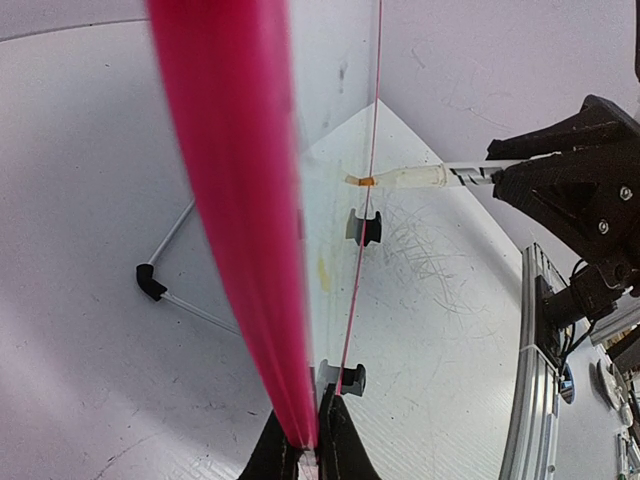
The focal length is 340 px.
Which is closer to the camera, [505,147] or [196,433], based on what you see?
[505,147]

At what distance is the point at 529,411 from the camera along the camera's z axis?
32.2cm

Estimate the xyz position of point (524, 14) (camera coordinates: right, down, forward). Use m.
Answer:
(0.384, -0.395, 0.441)

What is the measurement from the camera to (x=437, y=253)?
415 mm

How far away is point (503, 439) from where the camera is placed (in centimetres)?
29.1

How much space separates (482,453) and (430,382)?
0.106 m

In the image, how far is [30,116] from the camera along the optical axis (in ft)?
0.684

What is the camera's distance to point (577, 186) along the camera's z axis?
0.130 meters

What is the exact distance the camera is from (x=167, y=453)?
15.2 centimetres

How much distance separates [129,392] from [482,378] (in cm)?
34.8

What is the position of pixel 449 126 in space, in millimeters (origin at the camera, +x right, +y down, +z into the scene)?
(273, -212, 614)

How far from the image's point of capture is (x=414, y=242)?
398 millimetres

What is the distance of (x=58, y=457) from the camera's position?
0.117 m

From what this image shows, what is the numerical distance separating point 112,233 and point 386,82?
1.986 ft

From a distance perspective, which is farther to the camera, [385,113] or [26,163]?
[385,113]

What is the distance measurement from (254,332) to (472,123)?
66.4 centimetres

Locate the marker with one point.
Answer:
(415, 179)

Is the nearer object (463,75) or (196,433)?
(196,433)
